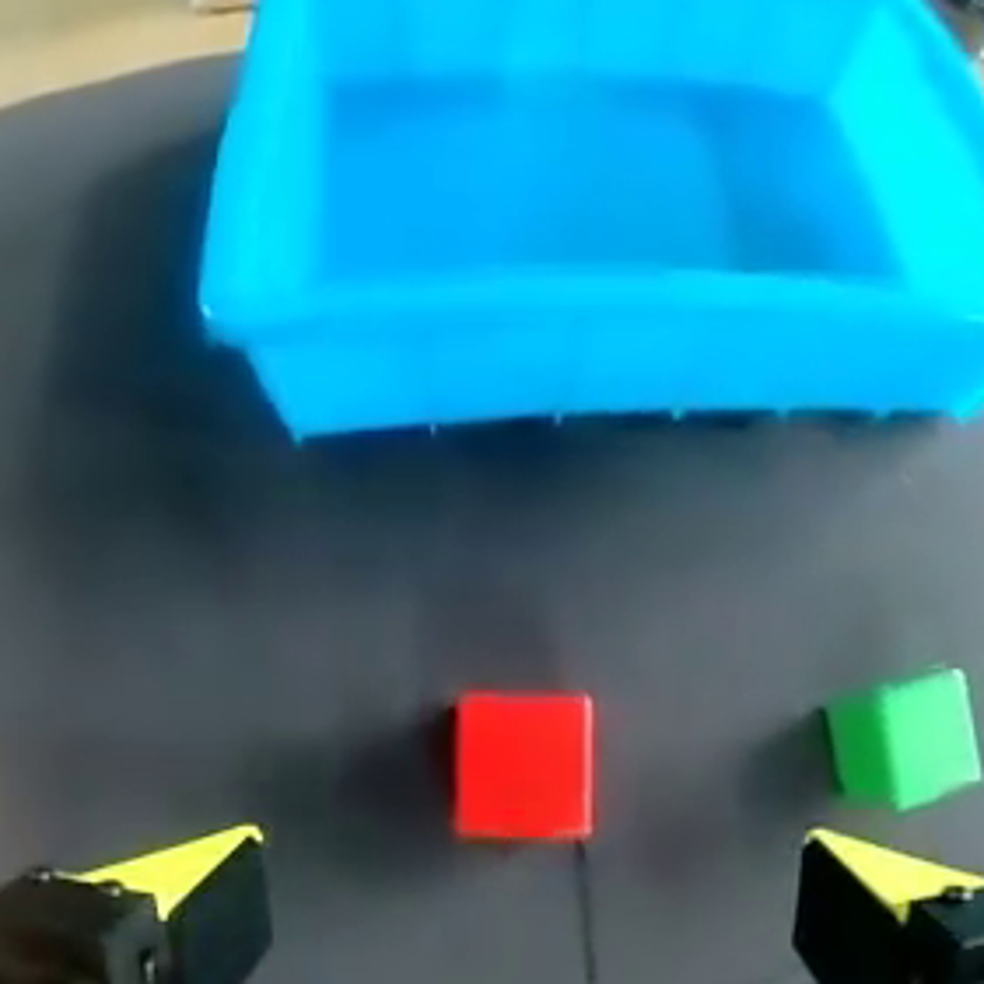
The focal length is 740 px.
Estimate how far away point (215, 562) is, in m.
0.188
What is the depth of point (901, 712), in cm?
16.3
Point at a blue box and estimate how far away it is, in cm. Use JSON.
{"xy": [320, 351], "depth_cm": 15.0}
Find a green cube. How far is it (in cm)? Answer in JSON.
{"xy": [908, 740], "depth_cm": 16.2}
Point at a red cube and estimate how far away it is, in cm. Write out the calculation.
Pixel: (527, 761)
Edges: (521, 691), (521, 842)
Apparent size = 842 - 691 = 151 px
Actual size ≈ 3.3 cm
Depth = focal length × actual size / apparent size = 740 × 3.3 / 151 = 16.2 cm
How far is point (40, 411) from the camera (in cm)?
19.4
